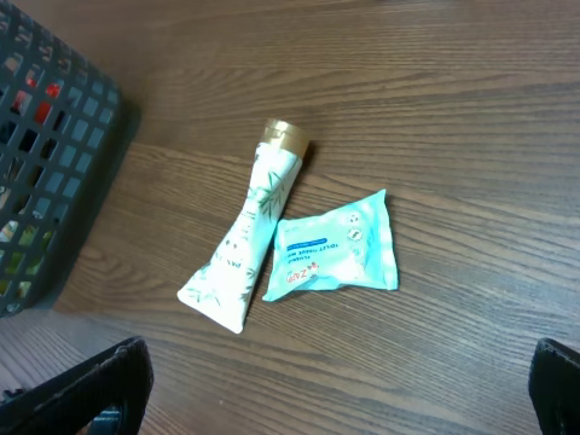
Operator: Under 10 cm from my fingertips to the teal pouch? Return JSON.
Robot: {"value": false}
